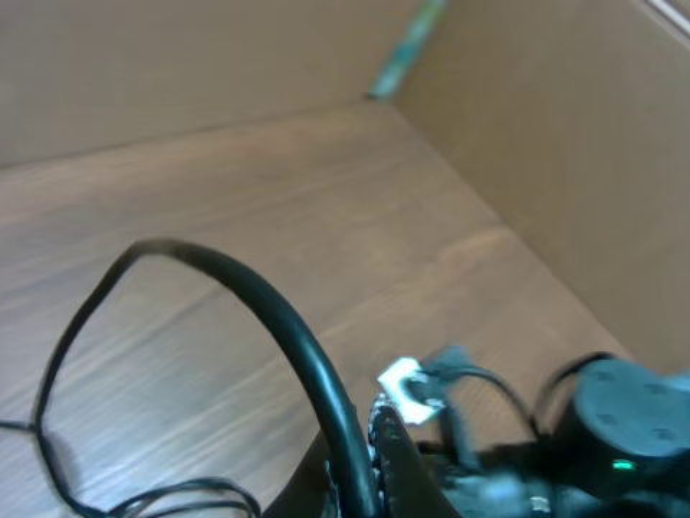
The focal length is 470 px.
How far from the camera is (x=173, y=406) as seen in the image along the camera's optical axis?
49.4 centimetres

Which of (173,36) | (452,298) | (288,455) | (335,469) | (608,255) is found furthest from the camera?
(608,255)

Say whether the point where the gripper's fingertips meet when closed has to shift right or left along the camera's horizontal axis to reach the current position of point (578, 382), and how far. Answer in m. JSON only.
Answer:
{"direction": "right", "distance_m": 0.125}

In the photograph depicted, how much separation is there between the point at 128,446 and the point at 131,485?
0.117 feet

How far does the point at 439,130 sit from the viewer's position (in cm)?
100.0

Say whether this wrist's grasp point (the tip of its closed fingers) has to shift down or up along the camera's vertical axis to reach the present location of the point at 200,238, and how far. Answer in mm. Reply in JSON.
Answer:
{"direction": "up", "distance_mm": 62}

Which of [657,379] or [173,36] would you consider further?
[173,36]

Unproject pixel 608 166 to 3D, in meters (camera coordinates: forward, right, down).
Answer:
(0.792, 0.463, -0.163)

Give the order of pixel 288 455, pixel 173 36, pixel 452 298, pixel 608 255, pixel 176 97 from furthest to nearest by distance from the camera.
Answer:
pixel 608 255
pixel 452 298
pixel 176 97
pixel 173 36
pixel 288 455

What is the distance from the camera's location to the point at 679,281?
2.553ft

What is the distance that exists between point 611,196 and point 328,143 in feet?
1.707

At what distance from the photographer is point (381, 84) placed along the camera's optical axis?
1.022m

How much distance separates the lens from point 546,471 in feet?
0.908

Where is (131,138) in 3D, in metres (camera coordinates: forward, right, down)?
(0.676, -0.302, -0.170)

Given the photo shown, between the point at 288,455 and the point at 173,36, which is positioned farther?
the point at 173,36

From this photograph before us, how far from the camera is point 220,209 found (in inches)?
26.64

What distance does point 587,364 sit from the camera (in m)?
0.259

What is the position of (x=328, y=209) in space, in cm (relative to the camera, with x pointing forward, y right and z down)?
(77.0, -2.6, -8.1)

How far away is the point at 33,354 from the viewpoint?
471mm

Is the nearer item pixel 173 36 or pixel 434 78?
pixel 173 36

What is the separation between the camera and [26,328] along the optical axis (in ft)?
1.586

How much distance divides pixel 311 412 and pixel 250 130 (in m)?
0.487

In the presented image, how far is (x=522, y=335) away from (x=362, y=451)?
776 mm

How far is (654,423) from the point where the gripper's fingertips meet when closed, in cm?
21.1

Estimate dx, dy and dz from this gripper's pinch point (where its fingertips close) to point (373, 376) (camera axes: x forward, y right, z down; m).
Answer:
(0.521, 0.034, 0.121)

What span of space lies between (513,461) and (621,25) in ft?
2.401

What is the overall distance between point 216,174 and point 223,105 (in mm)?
120
